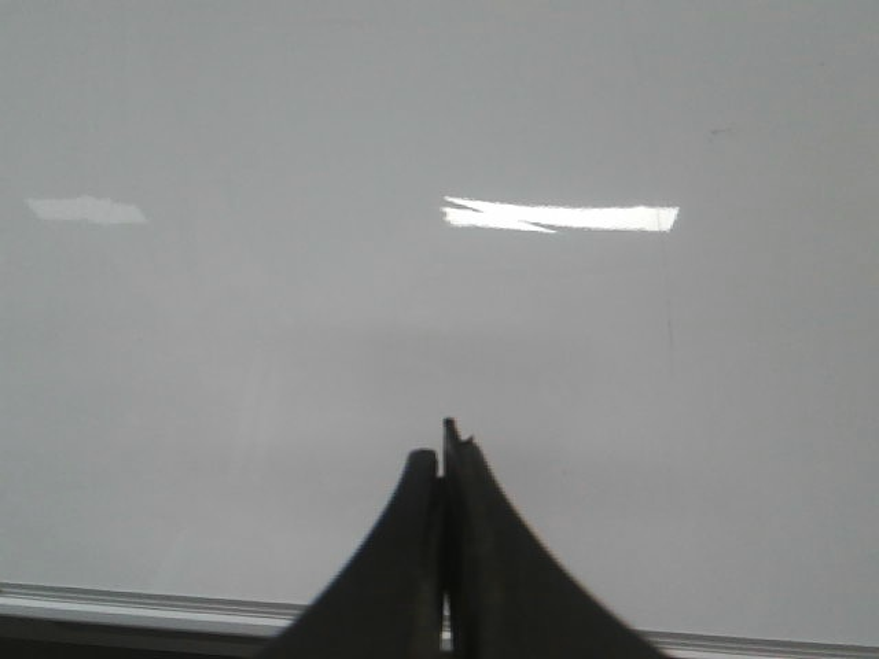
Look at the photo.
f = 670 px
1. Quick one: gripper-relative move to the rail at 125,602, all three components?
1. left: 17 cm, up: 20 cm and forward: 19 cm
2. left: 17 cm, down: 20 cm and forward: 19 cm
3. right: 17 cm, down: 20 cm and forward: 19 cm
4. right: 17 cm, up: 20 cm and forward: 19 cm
2. left: 17 cm, down: 20 cm and forward: 19 cm
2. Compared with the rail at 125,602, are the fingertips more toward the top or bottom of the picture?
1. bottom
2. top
2. top
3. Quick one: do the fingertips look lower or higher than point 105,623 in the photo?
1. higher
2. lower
1. higher
